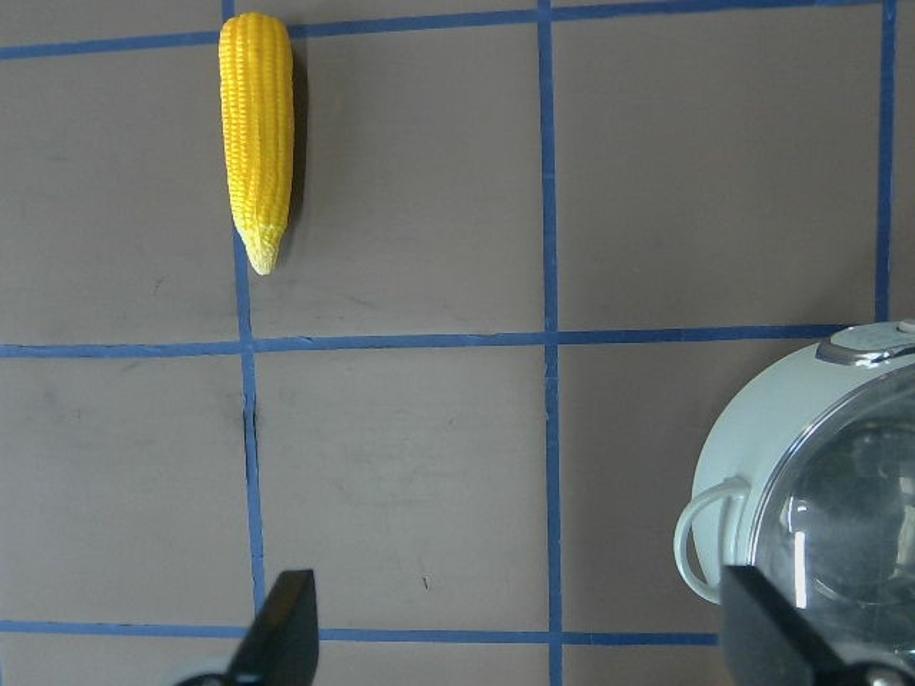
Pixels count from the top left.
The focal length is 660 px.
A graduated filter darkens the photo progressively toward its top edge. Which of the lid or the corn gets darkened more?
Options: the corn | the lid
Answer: the corn
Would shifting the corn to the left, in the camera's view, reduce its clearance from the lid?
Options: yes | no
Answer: no
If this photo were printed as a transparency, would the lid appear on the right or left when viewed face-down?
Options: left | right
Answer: left
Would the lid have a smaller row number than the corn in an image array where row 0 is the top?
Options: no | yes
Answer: no
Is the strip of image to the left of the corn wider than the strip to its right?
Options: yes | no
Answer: no
